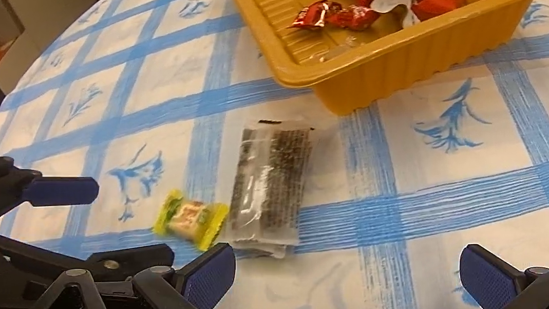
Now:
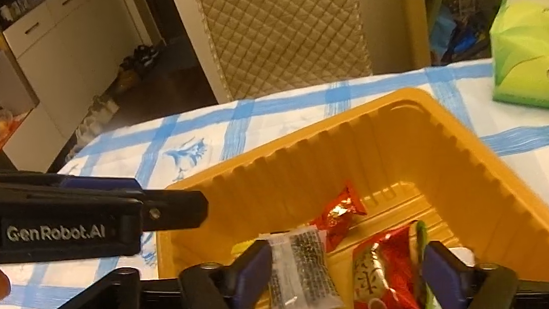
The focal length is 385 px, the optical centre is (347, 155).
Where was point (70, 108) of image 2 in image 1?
[53, 34]
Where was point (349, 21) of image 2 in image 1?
out of view
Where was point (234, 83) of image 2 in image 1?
out of view
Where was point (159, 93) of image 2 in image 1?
hidden
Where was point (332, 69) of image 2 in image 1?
out of view
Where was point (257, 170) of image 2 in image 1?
out of view
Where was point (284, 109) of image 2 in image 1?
out of view
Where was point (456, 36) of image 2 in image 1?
out of view
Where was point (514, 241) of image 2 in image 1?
out of view
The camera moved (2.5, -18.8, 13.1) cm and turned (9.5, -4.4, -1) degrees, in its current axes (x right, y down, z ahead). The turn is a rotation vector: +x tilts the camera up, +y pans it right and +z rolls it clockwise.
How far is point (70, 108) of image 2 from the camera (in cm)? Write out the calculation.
In image 1: (53, 34)
Lens distortion: too large to triangulate
Depth by eye ≈ 195.6 cm
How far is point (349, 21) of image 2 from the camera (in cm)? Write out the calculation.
In image 1: out of view, so can't triangulate
Depth by eye ≈ 99.0 cm
